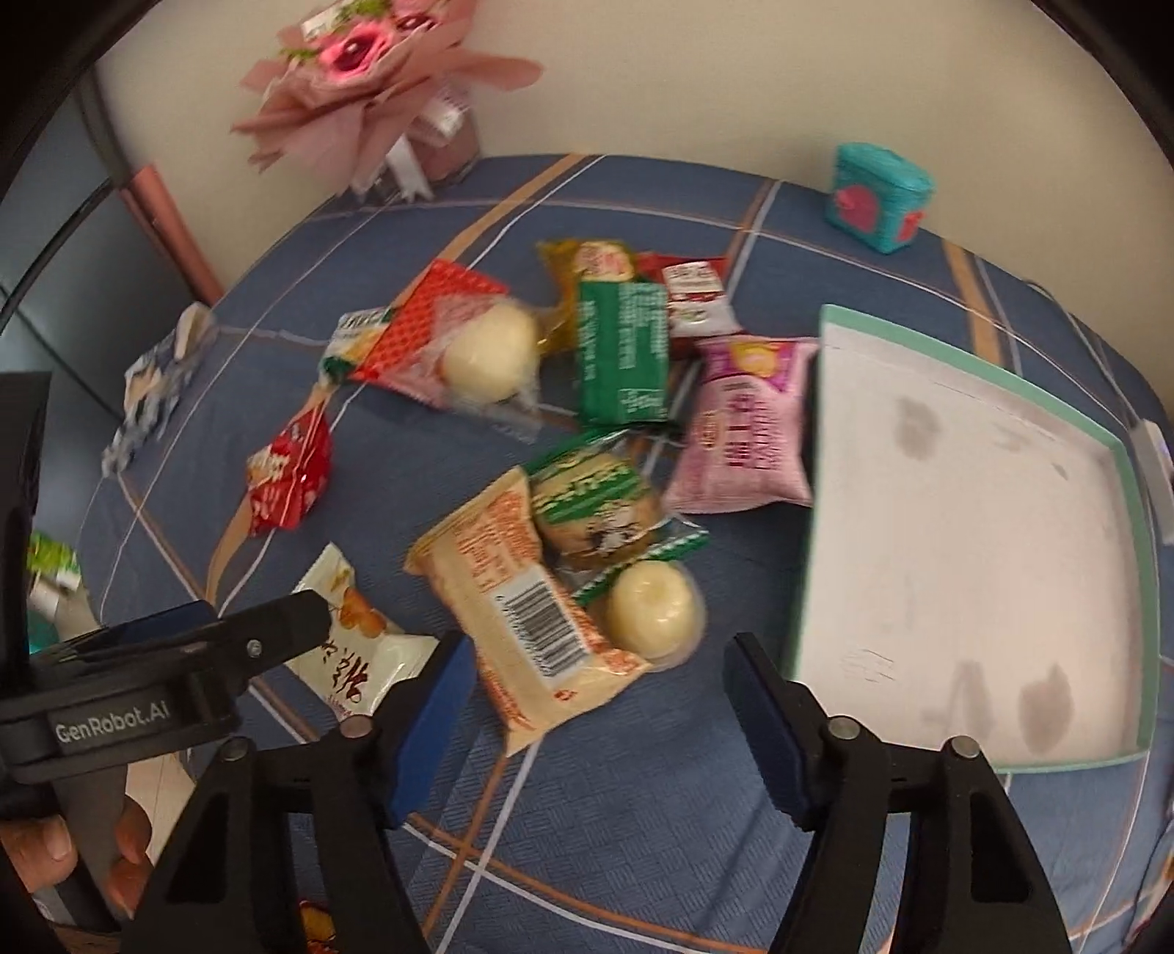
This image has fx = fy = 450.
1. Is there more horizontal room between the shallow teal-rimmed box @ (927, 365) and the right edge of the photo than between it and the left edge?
no
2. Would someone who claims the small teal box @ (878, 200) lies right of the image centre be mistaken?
no
